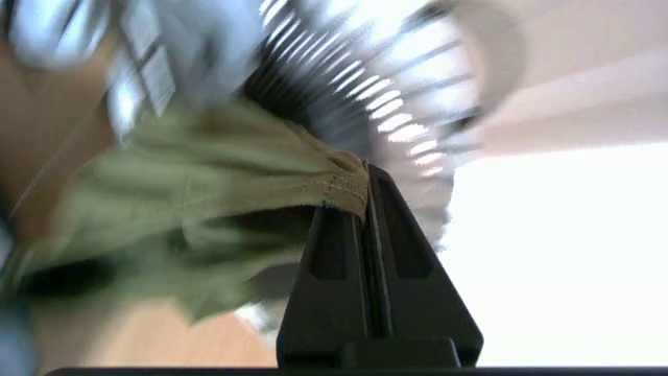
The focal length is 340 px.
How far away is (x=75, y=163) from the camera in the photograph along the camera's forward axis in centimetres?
54.8

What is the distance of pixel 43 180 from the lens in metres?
0.529

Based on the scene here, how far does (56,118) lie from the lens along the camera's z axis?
1.746 ft

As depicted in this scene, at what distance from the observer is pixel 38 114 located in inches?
20.47

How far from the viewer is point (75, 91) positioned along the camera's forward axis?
21.28 inches

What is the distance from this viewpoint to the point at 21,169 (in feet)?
1.688

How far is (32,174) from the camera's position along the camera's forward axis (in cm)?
52.2
